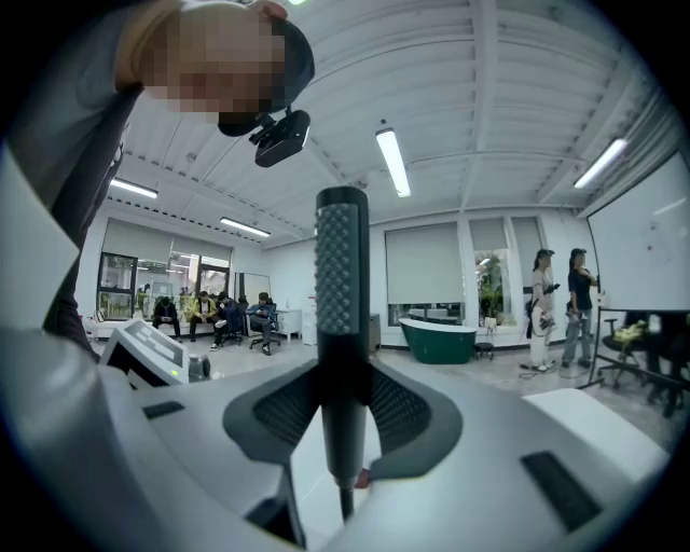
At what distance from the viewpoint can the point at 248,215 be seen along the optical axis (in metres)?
2.699

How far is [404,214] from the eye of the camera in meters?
3.009

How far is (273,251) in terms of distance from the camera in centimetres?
469.4

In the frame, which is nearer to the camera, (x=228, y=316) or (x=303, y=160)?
(x=303, y=160)

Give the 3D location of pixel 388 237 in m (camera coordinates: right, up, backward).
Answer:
(0.883, 0.852, -3.377)

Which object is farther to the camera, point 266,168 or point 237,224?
point 237,224

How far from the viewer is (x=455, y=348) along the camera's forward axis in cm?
201.7

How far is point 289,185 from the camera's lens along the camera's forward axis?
230.7cm

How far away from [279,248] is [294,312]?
6.634ft

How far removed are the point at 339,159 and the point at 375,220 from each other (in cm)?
160.3

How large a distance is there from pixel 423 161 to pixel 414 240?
174.6cm

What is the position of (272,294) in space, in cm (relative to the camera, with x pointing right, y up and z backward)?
(-222.9, -52.0, -453.7)

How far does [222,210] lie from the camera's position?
108.36 inches

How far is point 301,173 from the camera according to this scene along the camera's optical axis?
2.051 m

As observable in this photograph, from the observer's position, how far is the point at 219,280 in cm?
377.5

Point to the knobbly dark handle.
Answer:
(342,271)

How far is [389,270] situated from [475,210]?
84.78 inches

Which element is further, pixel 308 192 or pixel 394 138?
pixel 308 192
